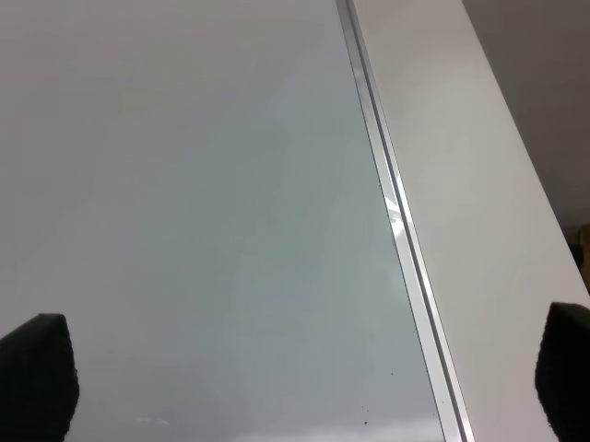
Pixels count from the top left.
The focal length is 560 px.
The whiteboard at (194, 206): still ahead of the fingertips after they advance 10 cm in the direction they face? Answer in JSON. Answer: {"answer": true}
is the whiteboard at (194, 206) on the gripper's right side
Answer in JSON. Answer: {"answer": false}
